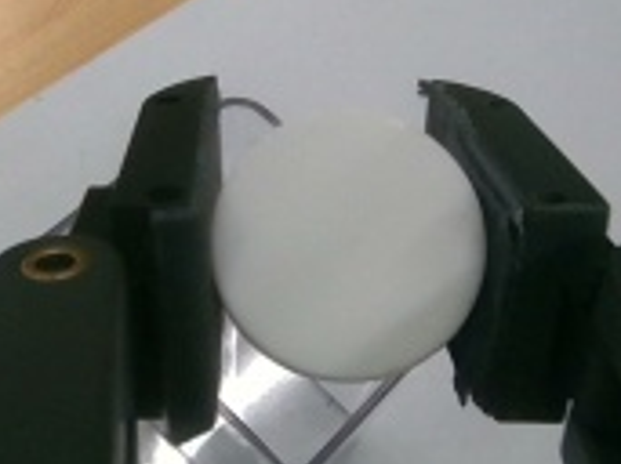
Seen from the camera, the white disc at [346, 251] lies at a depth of 0.093 meters.
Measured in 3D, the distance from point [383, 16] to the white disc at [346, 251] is 0.231 meters.
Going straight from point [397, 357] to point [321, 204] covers 0.020 meters.
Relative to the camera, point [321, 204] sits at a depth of 0.094 meters.
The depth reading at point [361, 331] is 0.092 meters.
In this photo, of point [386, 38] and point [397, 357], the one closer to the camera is point [397, 357].
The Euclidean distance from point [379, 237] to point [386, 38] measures 0.221 meters.
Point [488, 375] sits 0.093 meters from the camera.
